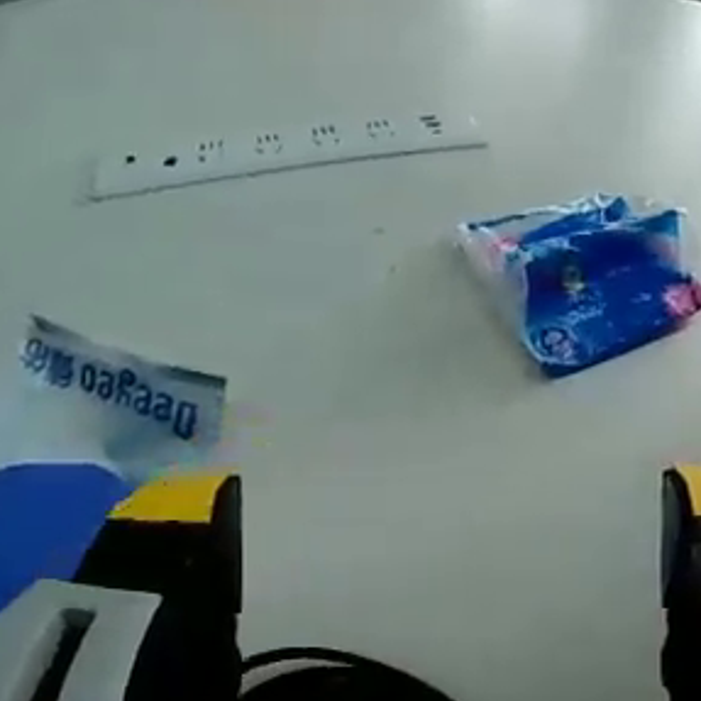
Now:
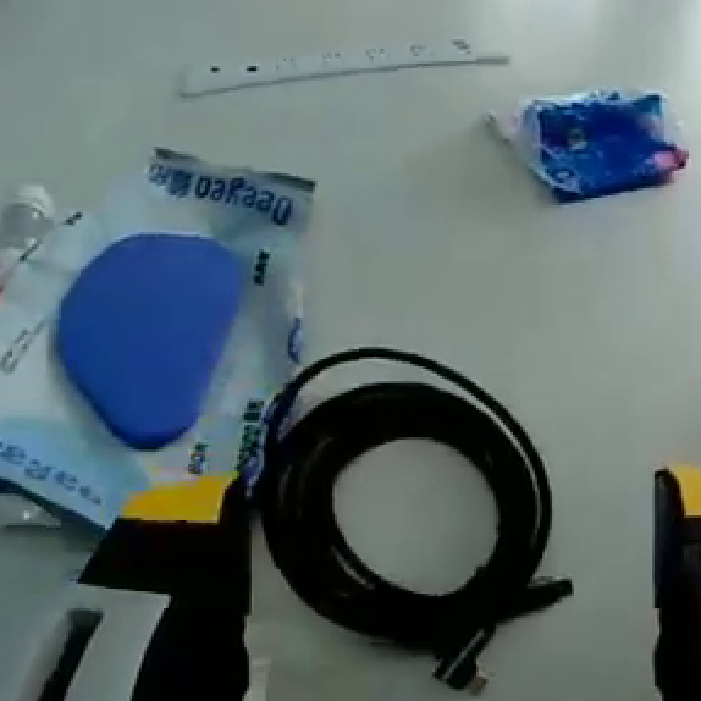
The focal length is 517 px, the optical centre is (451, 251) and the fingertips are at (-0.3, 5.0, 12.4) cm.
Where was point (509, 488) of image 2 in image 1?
out of view
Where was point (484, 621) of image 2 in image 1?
out of view
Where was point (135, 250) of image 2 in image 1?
[13, 485]
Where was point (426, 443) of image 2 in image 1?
out of view
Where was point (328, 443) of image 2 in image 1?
out of view
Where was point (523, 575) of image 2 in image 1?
out of view
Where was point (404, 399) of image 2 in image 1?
[348, 682]
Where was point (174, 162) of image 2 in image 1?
[54, 338]
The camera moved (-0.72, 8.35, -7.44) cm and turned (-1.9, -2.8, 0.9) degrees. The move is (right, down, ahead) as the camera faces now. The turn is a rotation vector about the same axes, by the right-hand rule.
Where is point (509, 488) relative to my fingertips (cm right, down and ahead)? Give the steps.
In image 1: out of view, so can't triangulate
Depth: about 18.1 cm
Right of the camera: about 2.2 cm
Down from the camera: about 9.0 cm
Offset = (right, down, depth) - fingertips = (2.2, 9.0, 18.1) - (-0.3, 5.0, 12.4) = (2.5, 4.0, 5.7) cm
Between the fingers? no
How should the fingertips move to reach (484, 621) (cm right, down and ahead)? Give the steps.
In image 1: out of view, so can't triangulate
Depth: about 14.4 cm
Right of the camera: about 1.1 cm
Down from the camera: about 12.7 cm
Offset = (right, down, depth) - fingertips = (1.1, 12.7, 14.4) - (-0.3, 5.0, 12.4) = (1.4, 7.7, 2.0) cm
Between the fingers? no
